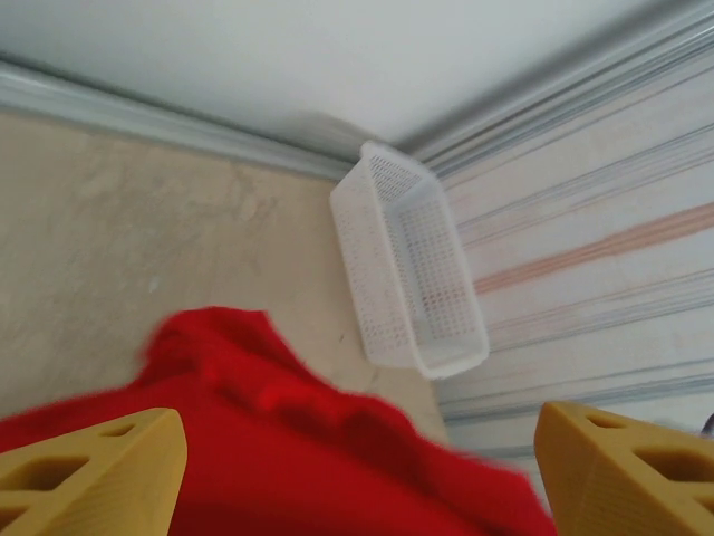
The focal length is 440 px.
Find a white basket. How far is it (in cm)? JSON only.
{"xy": [420, 318], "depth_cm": 79.3}
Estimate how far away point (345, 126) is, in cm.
76.0
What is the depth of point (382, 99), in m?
0.71
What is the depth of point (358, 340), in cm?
64.2
